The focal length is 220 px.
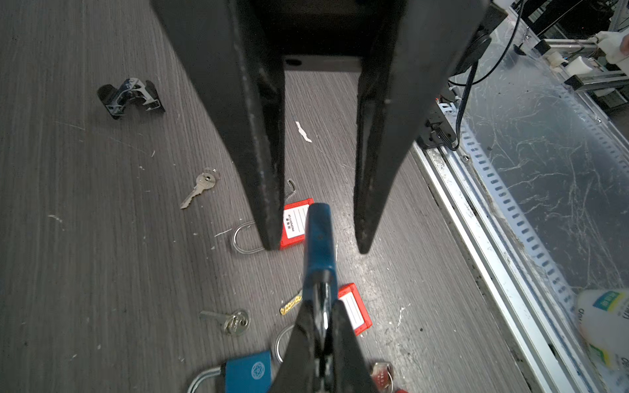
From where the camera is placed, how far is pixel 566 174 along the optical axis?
380mm

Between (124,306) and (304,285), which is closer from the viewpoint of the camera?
(304,285)

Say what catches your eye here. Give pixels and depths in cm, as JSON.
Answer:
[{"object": "blue padlock", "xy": [318, 239], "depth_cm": 10.0}, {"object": "black clip", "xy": [131, 97], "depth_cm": 24.9}, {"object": "silver key", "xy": [232, 321], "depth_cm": 20.0}]

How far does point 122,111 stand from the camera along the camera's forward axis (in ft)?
0.79

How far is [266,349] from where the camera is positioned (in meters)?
0.20

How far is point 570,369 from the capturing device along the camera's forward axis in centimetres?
25.4

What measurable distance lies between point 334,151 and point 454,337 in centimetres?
23.9

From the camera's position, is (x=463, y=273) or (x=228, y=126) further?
(x=463, y=273)

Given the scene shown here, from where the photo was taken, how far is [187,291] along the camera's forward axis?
203mm

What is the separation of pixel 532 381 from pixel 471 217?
0.18 meters

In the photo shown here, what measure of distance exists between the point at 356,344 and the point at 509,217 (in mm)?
365

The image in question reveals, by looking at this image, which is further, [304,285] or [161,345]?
[161,345]

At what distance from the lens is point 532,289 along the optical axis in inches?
11.04

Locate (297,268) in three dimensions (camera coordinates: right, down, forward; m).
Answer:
(-0.016, 0.068, 0.230)

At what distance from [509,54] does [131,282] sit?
30.87 inches

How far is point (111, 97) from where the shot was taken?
0.752 feet

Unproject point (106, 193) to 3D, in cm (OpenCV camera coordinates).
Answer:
(-19.6, -0.3, 21.6)

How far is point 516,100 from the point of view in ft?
1.41
